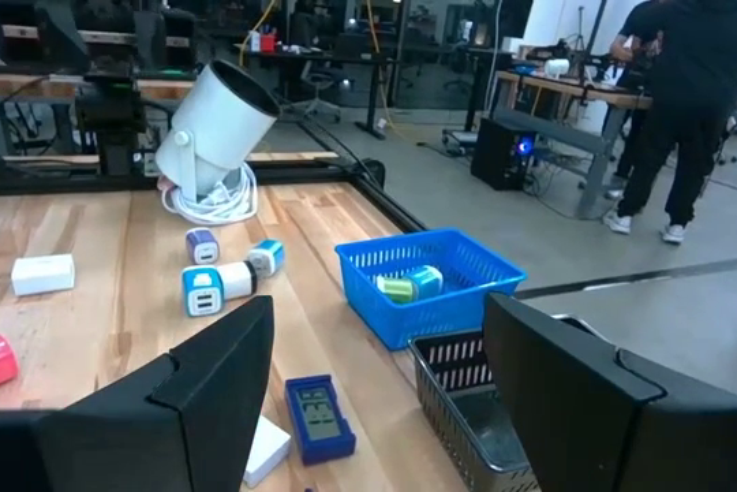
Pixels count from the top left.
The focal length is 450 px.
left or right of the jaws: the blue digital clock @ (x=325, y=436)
Left.
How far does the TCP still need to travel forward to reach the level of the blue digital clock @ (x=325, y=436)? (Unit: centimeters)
13.4 cm.
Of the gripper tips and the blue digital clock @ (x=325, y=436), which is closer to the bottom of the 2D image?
The blue digital clock @ (x=325, y=436).
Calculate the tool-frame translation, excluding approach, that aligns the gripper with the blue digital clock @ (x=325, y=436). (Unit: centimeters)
Left by 2.5 cm and down by 16.5 cm.
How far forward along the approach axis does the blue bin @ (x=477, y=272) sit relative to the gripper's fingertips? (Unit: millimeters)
329 mm.
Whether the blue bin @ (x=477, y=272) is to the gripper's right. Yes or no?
Yes.
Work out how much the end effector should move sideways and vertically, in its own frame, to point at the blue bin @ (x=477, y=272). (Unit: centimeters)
Right by 12.5 cm and down by 13.4 cm.
